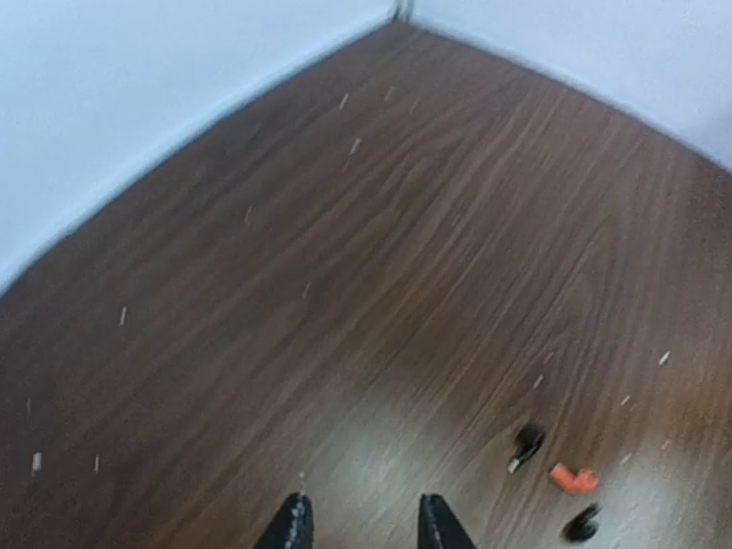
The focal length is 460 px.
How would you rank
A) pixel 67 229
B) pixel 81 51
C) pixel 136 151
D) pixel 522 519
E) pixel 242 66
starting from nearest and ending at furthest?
1. pixel 522 519
2. pixel 81 51
3. pixel 67 229
4. pixel 136 151
5. pixel 242 66

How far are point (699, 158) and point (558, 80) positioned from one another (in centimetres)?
22.8

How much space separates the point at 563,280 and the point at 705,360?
155 mm

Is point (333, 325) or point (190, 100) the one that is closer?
point (333, 325)

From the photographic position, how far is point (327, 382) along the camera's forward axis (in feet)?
1.046

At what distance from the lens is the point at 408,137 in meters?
0.479

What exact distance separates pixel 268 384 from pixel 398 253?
153 millimetres

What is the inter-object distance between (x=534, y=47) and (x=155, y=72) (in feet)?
1.795

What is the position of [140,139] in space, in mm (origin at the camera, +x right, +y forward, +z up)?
(-244, 447, 147)

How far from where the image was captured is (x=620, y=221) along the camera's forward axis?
0.421 m

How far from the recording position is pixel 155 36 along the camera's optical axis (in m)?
0.395

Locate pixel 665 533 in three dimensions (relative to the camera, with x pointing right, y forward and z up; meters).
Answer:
(0.216, 0.249, -0.186)

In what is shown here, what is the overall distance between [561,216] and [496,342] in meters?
0.162

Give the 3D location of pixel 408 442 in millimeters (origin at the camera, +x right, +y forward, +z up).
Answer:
(29, 295, -112)

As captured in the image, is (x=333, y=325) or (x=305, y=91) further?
(x=305, y=91)

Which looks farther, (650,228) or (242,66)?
(242,66)

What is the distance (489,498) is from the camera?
0.272 metres

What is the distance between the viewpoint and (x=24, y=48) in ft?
0.937

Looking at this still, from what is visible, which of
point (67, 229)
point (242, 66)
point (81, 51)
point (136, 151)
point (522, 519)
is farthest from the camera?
point (242, 66)

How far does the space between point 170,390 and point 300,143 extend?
0.927 ft

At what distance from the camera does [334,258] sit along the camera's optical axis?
1.250ft

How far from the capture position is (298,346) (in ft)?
1.095

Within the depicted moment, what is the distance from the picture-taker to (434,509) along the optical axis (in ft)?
0.273
